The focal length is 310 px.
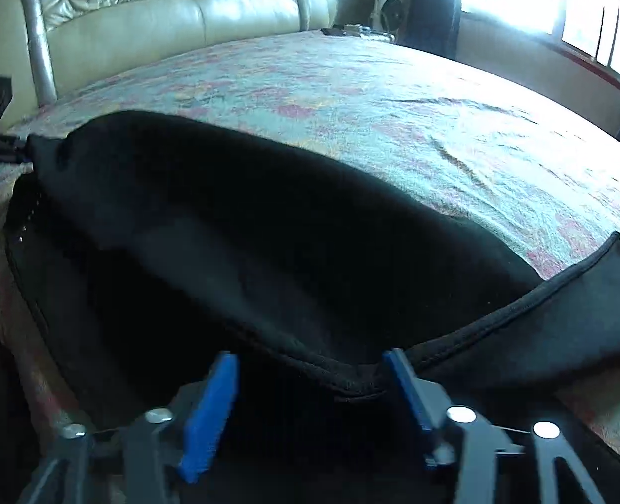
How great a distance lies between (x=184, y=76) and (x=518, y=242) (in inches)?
30.55

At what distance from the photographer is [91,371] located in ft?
0.443

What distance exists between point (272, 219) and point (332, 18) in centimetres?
186.2

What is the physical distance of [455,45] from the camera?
2.086 meters

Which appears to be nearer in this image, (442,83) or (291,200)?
(291,200)

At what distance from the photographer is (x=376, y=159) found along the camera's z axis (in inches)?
12.37

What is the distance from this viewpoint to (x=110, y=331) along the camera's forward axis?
0.150 metres

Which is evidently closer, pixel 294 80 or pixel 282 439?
pixel 282 439

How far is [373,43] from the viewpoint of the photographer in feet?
3.831

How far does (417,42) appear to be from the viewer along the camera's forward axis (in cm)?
218.4

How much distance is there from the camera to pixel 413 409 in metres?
0.071

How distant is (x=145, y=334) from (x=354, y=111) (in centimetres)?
41.0

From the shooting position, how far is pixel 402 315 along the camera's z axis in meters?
0.159

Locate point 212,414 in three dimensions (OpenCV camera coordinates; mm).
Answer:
(-28, 46, 75)

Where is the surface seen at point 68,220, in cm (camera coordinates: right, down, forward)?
(-19.2, -3.0, 18.9)

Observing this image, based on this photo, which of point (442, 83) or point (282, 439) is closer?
point (282, 439)
